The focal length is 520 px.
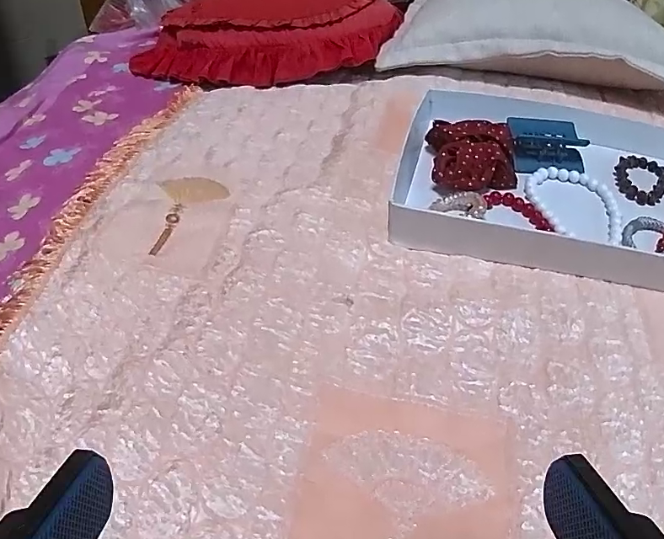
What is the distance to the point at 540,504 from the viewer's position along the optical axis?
20.0cm

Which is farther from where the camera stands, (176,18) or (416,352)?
(176,18)

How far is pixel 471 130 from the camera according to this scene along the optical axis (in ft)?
1.310

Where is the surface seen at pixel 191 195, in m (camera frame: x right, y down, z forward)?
(-0.113, -0.061, 0.407)

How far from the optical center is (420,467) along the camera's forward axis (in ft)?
0.721

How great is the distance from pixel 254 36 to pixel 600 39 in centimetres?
39.5

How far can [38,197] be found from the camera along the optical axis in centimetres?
44.3

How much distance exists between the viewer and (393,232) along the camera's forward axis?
0.337 m

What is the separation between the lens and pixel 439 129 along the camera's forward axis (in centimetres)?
40.2

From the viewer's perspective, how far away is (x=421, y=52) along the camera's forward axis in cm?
55.3

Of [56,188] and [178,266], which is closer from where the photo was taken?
[178,266]

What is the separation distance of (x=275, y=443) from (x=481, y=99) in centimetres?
37.7

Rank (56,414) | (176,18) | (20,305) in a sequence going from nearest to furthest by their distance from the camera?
(56,414) → (20,305) → (176,18)

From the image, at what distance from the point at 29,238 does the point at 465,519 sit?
395mm

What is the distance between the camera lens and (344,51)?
0.550 meters

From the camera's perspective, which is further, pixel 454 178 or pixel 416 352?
pixel 454 178

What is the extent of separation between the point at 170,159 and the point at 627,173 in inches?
16.11

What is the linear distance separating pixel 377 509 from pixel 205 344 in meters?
0.134

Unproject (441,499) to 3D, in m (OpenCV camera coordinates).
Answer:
(0.048, 0.099, 0.207)

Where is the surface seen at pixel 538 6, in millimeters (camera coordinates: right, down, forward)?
(240, -314, 520)

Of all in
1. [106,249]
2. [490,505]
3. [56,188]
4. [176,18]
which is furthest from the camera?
[176,18]

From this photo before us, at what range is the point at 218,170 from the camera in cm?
43.4

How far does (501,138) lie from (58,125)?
20.71 inches
